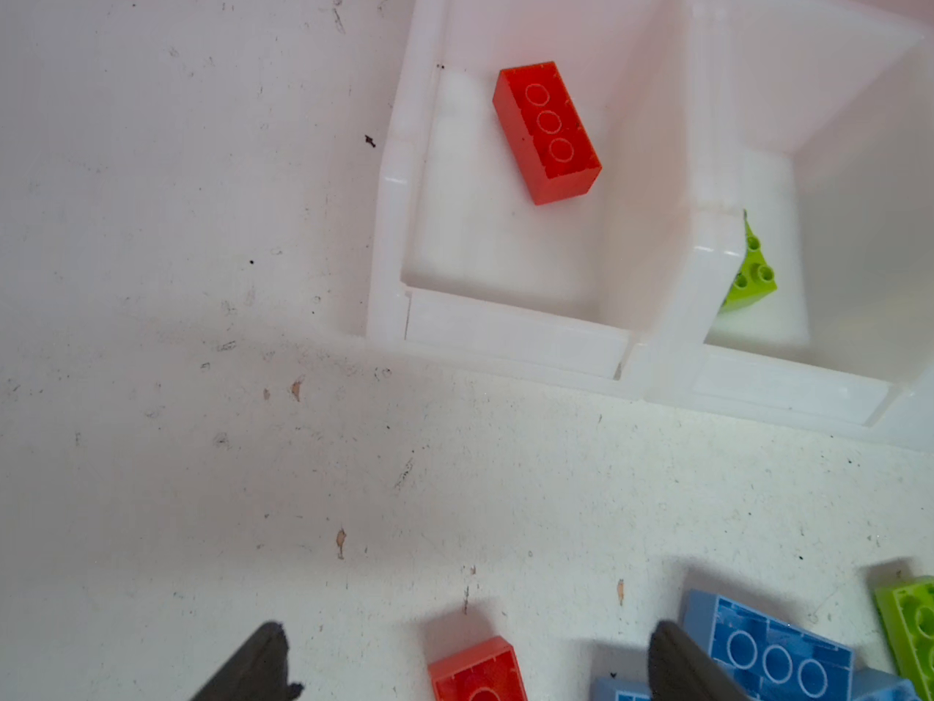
<question>how big is the red rectangular plastic brick near 544,129 lengthwise
Report lengths in cm. Leave out the unit.</question>
<answer>6.8</answer>
<question>What is the depth value of the red rectangular plastic brick near 544,129? Report lengths in cm. Leave out the unit.</question>
<answer>24.7</answer>
<question>For my lab report, what is the width of the red rectangular plastic brick near 544,129? Report lengths in cm. Leave out the unit.</question>
<answer>3.7</answer>
<question>In this picture, how far from the camera is the lime green lego near 920,617? Report lengths in cm. Leave out the unit.</question>
<answer>23.2</answer>
